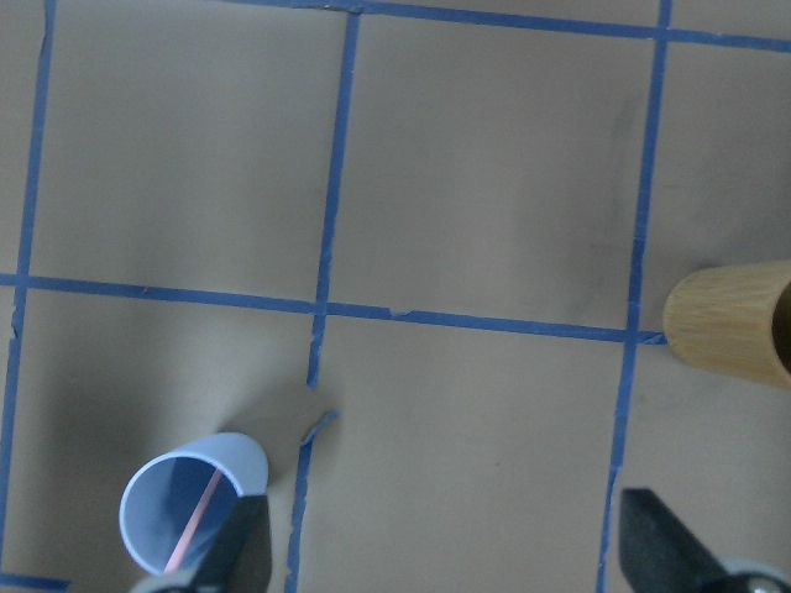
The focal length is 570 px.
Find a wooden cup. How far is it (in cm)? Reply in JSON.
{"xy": [726, 321], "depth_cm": 36.2}
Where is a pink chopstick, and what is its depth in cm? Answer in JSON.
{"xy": [186, 540], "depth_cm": 38.6}
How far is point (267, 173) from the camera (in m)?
0.454
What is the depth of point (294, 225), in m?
0.454
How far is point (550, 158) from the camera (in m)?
0.452
